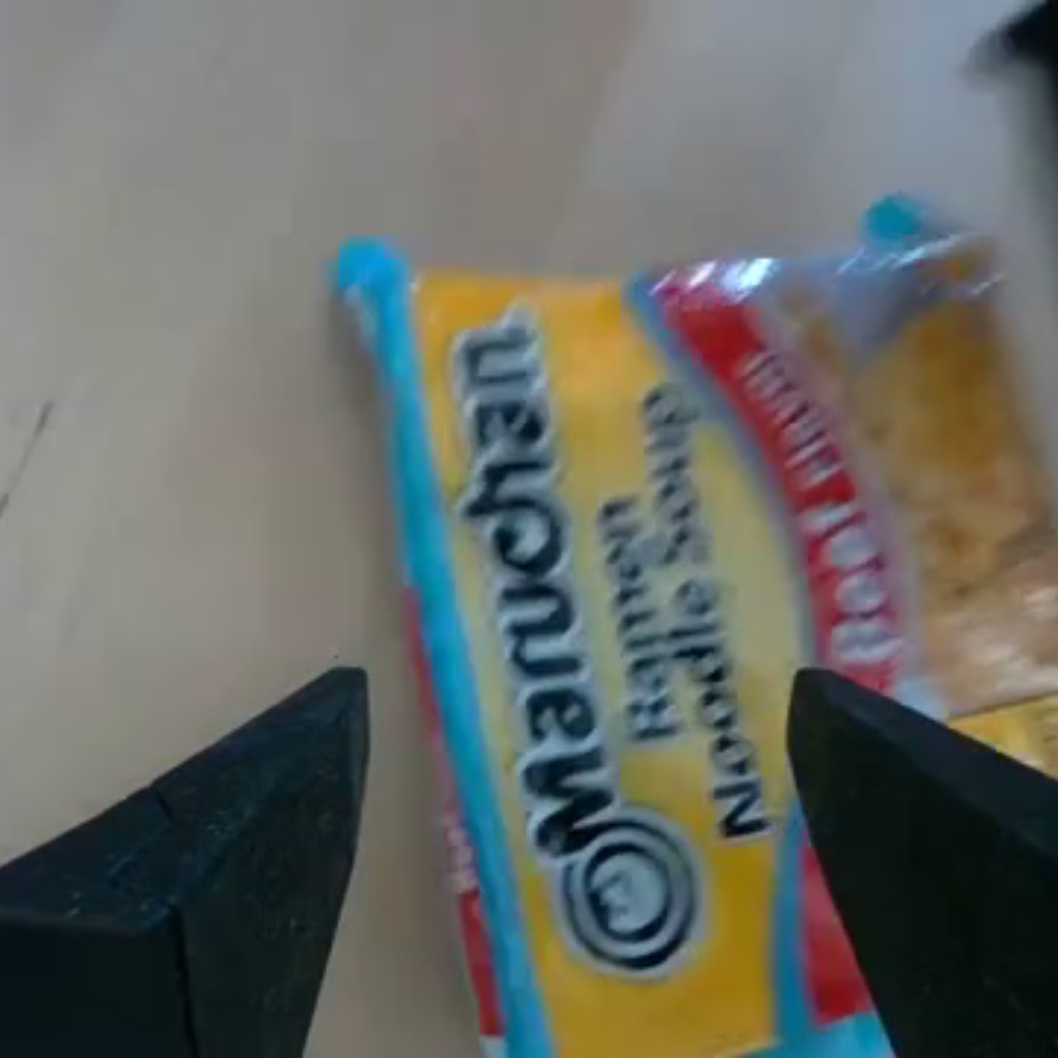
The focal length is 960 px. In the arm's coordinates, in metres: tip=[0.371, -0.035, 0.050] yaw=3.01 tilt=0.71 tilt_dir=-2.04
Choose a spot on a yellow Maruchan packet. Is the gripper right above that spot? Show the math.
Yellow Maruchan packet: pixel (724, 498)
Where the gripper would land: (486, 740)
Error right in the image ≈ 0.037 m
Error up in the image ≈ 0.038 m
Image right, in the arm's axes = (cos(yaw), sin(yaw)) = (cos(3.01), sin(3.01)) = (-0.991, 0.131)
Image up, in the arm's axes = (-sin(yaw), cos(yaw)) = (-0.131, -0.991)
Move = error right · image right + error up · image up = 0.037 · (-0.991, 0.131) + 0.038 · (-0.131, -0.991) = (-0.042, -0.033) m
Target = tip + move = (0.371, -0.035) + (-0.042, -0.033) = (0.329, -0.068) m
Distance to move = √((-0.042)² + (-0.033)²) = 0.053 m
Lined up (within 0.02 m)? 0.053 ≥ 0.02, so no
